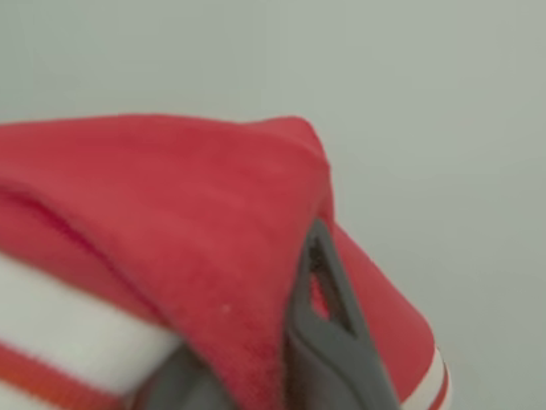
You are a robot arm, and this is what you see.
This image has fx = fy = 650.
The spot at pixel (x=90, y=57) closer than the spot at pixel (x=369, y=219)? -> No
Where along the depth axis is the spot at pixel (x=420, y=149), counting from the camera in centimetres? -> 59.3cm.
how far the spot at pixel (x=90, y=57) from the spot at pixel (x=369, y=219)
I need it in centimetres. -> Approximately 37.7cm.
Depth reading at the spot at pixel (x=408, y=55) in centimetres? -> I'd say 57.4cm.
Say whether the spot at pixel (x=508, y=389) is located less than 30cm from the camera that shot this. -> No
